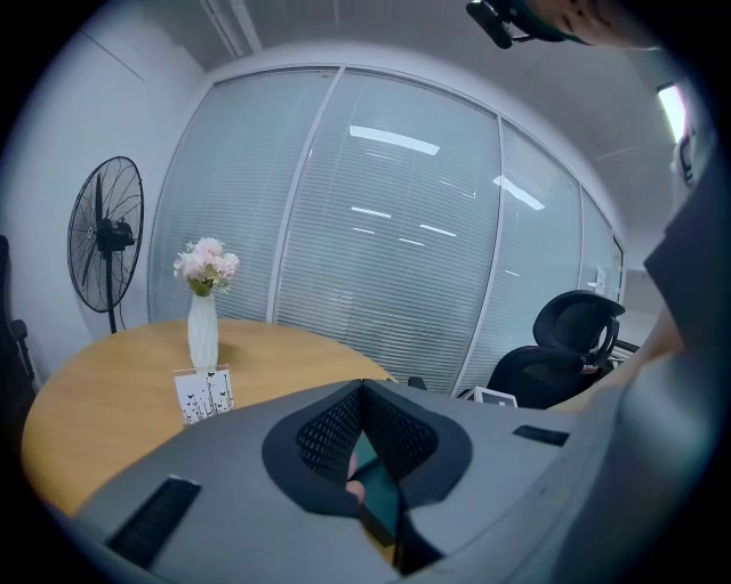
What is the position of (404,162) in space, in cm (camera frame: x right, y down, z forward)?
(19.7, -65.6, 74.2)

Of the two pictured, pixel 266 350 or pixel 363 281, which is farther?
pixel 363 281

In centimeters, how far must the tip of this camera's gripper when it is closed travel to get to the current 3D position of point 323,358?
54.6

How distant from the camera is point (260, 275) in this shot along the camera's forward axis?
76.6cm

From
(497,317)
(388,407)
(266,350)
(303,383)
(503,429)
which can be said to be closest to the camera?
(503,429)

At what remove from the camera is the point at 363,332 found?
834mm

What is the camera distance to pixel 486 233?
31.56 inches

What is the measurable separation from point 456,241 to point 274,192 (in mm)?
940

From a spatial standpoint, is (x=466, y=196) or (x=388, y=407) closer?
(x=388, y=407)

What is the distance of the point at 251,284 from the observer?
76.9 cm

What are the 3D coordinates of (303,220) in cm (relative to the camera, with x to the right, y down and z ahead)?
(-29.7, -33.8, 75.8)

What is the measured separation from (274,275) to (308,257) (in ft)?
0.619

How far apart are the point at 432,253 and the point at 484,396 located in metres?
0.736

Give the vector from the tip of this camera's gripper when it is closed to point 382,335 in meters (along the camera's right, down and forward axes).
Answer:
(0.073, 0.168, 0.731)

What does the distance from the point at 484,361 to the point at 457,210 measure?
35.14 inches

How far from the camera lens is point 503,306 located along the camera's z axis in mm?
854

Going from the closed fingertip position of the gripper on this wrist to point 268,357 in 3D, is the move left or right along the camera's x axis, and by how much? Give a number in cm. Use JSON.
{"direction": "left", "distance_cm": 32.6}

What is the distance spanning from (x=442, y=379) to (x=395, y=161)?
1.219m

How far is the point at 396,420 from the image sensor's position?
6.4 centimetres

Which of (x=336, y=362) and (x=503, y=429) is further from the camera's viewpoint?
(x=336, y=362)

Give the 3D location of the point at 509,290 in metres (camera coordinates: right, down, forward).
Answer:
(0.849, -0.008, 0.844)

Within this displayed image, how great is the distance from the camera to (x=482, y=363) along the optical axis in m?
0.895

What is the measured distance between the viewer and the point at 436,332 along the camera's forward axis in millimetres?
856

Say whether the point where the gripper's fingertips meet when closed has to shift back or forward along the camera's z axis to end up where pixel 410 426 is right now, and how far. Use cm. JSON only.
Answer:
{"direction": "back", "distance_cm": 5.3}

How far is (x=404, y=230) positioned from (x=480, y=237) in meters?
0.427

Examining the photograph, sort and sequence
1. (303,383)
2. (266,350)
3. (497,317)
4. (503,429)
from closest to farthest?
1. (503,429)
2. (303,383)
3. (266,350)
4. (497,317)

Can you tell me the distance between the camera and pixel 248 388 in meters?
0.346
